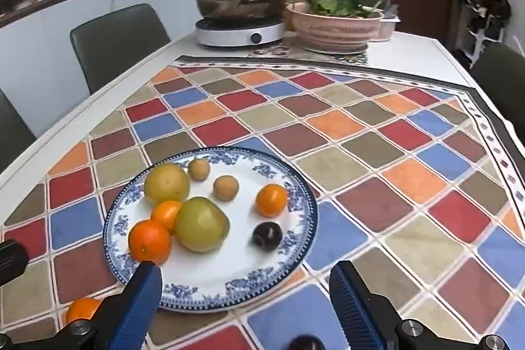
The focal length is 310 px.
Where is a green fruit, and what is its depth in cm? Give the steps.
Pixel: (203, 224)
Edge pixels: (179, 211), (222, 240)
Apparent span = √((222 - 179)² + (240 - 211)²) = 52 px
Actual span ≈ 4.5 cm
Distance from the camera = focal length × actual span / apparent span = 310 × 4.5 / 52 = 26.8 cm
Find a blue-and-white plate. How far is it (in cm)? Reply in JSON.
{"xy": [219, 279], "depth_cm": 25.7}
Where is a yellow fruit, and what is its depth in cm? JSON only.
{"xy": [225, 188], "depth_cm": 32.4}
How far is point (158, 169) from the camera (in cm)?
31.1
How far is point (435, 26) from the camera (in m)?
1.786
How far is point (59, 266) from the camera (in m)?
0.277
